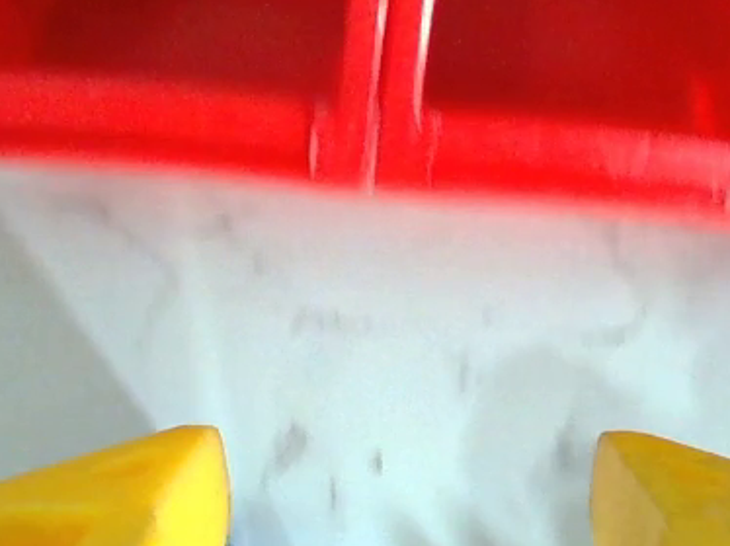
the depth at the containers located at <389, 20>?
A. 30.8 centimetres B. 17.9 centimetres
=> B.
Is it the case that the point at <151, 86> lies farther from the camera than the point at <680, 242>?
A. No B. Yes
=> A.
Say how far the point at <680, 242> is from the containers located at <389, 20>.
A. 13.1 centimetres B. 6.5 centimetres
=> A.
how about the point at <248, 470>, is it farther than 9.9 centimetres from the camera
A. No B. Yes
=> B.
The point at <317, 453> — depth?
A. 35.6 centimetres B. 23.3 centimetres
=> B.
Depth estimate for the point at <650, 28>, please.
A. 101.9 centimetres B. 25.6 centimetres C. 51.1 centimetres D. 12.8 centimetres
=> B.
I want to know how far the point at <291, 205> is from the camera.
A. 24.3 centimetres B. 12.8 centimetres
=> A.
